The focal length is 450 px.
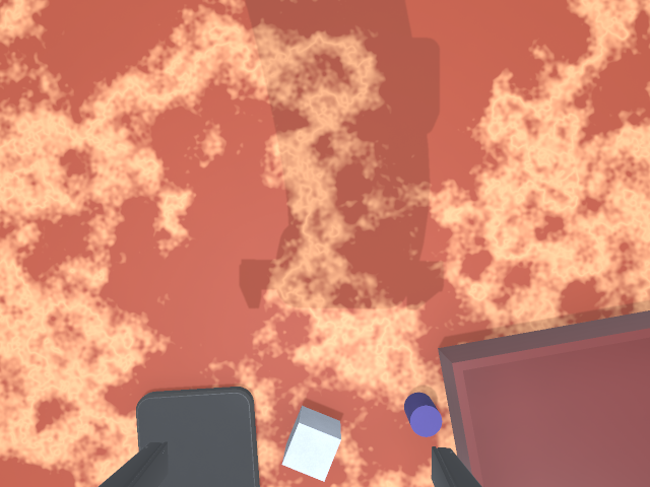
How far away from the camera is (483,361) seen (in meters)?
0.242

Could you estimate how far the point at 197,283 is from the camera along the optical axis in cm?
27.6

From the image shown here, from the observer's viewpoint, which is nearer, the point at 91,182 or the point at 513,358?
the point at 513,358

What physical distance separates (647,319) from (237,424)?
0.804 ft

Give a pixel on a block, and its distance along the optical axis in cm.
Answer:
[312,443], 25.1 cm

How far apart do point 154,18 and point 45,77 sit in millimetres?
76

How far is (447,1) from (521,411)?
9.89 inches

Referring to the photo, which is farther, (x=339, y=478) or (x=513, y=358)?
(x=339, y=478)

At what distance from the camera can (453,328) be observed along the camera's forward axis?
27.4 centimetres

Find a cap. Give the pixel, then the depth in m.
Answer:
(423, 414), 0.253 m

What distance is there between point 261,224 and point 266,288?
0.039m

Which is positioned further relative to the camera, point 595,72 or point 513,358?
point 595,72

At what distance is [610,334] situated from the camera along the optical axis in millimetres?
242

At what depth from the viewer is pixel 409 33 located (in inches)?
10.71

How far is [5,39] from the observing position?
0.276 m

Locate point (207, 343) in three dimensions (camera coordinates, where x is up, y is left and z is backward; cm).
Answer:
(-6.1, 7.2, -27.7)

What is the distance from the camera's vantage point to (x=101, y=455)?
279 millimetres

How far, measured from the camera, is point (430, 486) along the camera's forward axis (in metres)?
0.276

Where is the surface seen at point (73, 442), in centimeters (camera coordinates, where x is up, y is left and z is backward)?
(-12.3, 15.5, -27.9)
